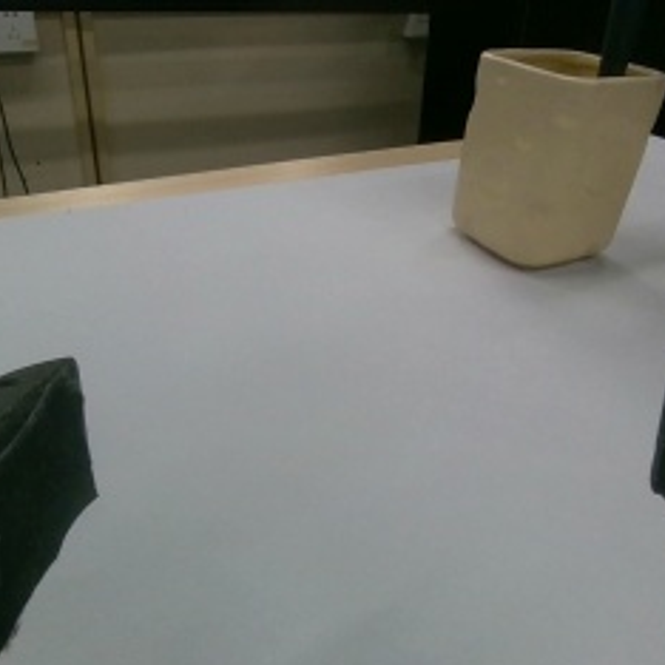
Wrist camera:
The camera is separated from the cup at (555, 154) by 32.3 centimetres.
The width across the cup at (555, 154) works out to 9.7 centimetres.
